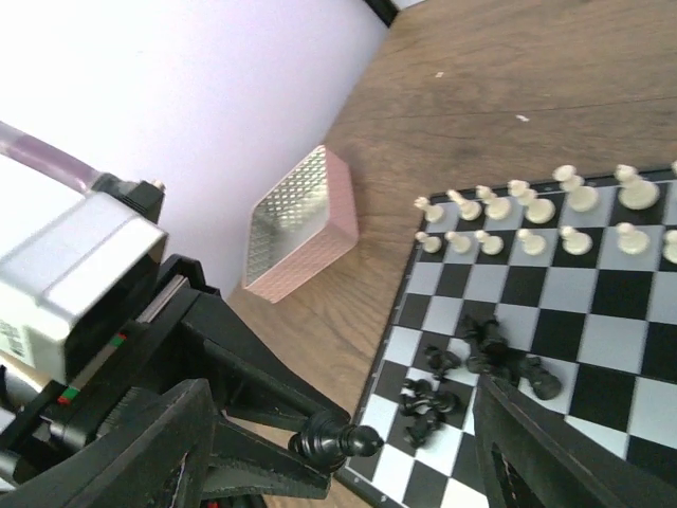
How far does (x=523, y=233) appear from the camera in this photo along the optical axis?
0.297 metres

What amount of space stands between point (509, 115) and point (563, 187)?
164 mm

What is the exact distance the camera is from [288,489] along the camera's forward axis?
0.151m

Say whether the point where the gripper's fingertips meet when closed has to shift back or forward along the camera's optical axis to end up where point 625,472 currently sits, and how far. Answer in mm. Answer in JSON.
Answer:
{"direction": "back", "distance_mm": 39}

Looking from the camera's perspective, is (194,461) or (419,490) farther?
(419,490)

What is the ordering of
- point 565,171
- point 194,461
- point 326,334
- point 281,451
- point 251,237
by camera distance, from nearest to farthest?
1. point 194,461
2. point 281,451
3. point 565,171
4. point 326,334
5. point 251,237

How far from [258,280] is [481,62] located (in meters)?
0.385

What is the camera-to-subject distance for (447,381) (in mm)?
313

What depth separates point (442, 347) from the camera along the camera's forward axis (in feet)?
1.084

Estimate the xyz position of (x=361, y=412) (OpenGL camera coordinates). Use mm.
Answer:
(22, -139, -361)

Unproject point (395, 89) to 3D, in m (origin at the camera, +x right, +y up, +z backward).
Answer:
(0.088, 0.246, -0.616)

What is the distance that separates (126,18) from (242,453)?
66.6 cm

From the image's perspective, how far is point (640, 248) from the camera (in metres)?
0.253

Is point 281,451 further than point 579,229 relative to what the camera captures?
No

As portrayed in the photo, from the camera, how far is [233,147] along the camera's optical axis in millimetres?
711

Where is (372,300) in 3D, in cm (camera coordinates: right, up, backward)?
(3.9, -4.9, -44.1)

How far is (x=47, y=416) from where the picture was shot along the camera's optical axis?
133mm

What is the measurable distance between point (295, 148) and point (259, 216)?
173 mm

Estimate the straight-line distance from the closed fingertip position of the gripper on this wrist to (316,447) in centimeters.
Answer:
6.1

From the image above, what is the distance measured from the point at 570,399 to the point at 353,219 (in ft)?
1.086

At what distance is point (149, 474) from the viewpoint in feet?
0.227

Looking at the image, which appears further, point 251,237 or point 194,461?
point 251,237

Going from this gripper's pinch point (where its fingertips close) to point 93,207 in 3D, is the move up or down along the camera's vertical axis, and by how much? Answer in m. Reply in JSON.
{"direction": "up", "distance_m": 0.047}

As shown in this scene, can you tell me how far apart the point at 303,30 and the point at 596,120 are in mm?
550

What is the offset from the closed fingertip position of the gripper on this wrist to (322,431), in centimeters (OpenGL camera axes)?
(-0.7, -2.9, -5.3)

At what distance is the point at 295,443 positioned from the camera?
0.153m

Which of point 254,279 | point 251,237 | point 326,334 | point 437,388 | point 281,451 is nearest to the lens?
point 281,451
